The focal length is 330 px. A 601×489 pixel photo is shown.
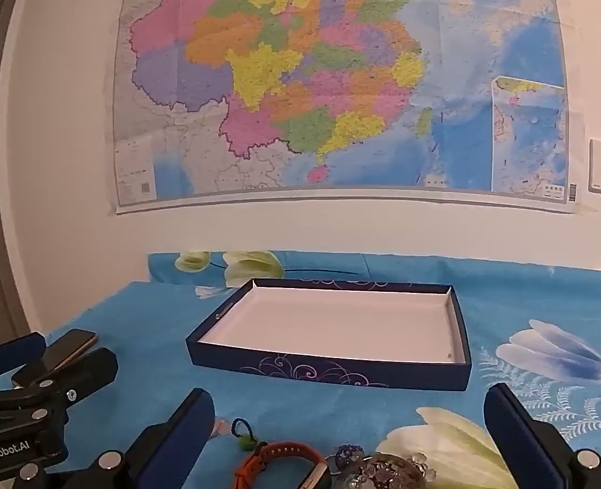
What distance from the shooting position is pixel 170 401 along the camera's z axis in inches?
11.27

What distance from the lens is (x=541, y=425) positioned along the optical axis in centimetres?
6.1

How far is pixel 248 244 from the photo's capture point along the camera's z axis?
2.028ft

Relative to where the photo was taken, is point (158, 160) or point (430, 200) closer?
point (430, 200)

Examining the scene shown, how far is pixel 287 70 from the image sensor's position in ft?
1.67

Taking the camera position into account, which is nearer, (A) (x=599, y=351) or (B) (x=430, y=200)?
(A) (x=599, y=351)

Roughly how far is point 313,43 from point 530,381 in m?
0.56

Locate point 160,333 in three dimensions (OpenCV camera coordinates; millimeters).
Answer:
(-198, 115, 421)

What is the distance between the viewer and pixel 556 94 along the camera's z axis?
0.37m

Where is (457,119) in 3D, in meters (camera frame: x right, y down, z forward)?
(0.229, -0.201, 0.444)

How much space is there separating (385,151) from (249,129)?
9.39 inches

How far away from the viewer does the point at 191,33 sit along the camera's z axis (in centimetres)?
54.9

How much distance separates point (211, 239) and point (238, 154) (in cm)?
17.5

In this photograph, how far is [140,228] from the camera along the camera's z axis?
70.5 centimetres

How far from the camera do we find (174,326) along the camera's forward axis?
0.44 meters

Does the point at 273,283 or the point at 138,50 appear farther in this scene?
the point at 138,50

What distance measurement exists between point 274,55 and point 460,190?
1.255 feet

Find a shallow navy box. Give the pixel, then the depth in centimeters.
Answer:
[345,374], 29.1 centimeters
